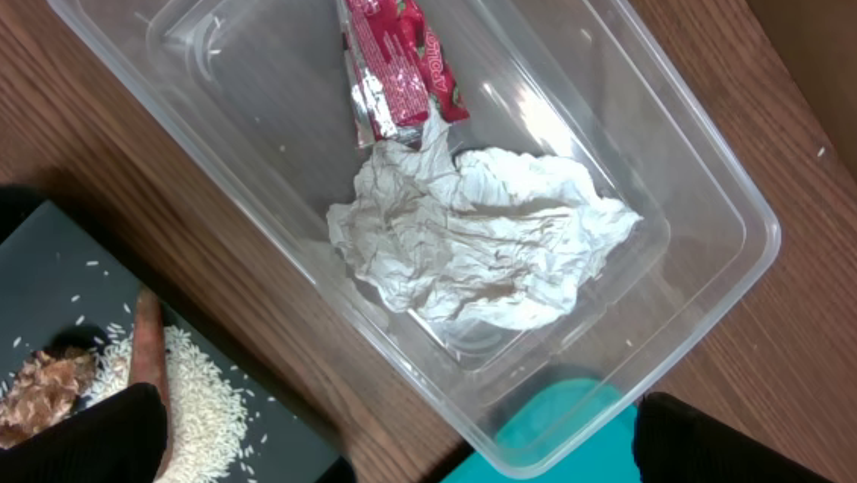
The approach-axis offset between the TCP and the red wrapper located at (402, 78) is 8.3 in.
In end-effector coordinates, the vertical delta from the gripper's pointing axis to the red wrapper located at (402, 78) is 1.2 in up.
